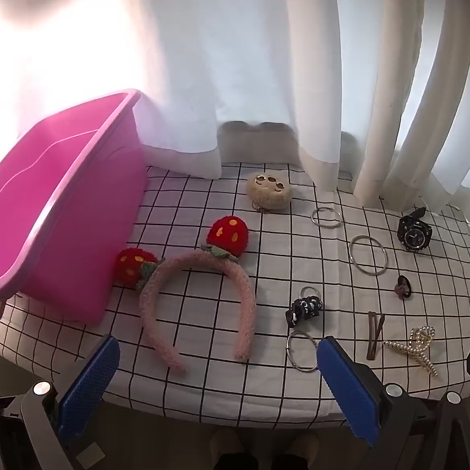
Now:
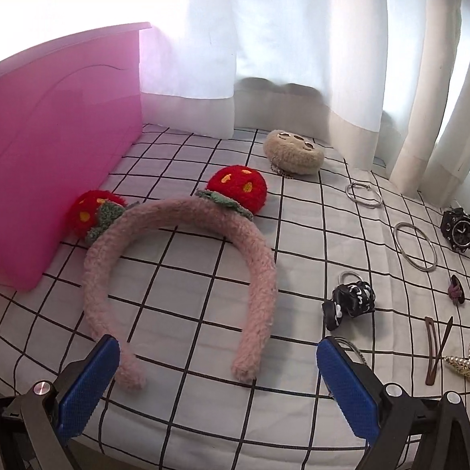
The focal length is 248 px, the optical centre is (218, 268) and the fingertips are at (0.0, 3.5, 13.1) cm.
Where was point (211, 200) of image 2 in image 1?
[211, 253]
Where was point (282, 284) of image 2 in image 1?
[261, 300]
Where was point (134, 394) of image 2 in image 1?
[182, 375]
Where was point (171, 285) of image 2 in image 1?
[193, 308]
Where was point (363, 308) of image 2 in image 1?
[310, 314]
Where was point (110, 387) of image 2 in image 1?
[166, 373]
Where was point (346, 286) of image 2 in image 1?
[299, 300]
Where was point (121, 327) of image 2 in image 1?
[168, 338]
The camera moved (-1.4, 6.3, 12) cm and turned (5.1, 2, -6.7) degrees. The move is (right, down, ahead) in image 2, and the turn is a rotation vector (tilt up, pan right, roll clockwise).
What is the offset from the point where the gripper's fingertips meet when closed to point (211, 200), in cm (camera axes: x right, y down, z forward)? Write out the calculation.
Match in image 1: (211, 253)
Lens distortion: small
Corrected for the turn = (211, 253) rotated by (-5.1, -2, 6.7) degrees = (203, 274)
Shift in y = 274 - 200 = 74 px
Pixels from centre = 274 - 268 = 6 px
Depth = (focal length * move down - pixels from centre * move ahead) / shift = (248 * 6.3 - 6 * 12) / 74 = (1562.4 - 72) / 74 = 1490.4 / 74 = 20.1 cm
Right of the camera ~ -0.6 cm
Down from the camera ~ -5.7 cm
Offset = (right, down, depth) - fingertips = (-0.6, -5.7, 20.1) - (0.0, 3.5, 13.1) = (-0.6, -9.2, 7.0) cm
Between the fingers? no
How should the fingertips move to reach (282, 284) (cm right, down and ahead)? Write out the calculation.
Match in image 1: (261, 300)
Lens distortion: small
Corrected for the turn = (261, 300) rotated by (-5.1, -2, 6.7) degrees = (247, 327)
Shift in y = 327 - 284 = 43 px
Pixels from centre = 327 - 268 = 59 px
Depth = (focal length * move down - pixels from centre * move ahead) / shift = (248 * 6.3 - 59 * 12) / 43 = (1562.4 - 708) / 43 = 854.4 / 43 = 19.9 cm
Right of the camera = (x - centre x) * depth / focal length = (282 - 218) * 19.9 / 248 = 5.1 cm
Down from the camera = (y - centre y) * depth / focal length = (284 - 268) * 19.9 / 248 = 1.3 cm
Offset = (right, down, depth) - fingertips = (5.1, 1.3, 19.9) - (0.0, 3.5, 13.1) = (5.1, -2.2, 6.8) cm
Between the fingers? no
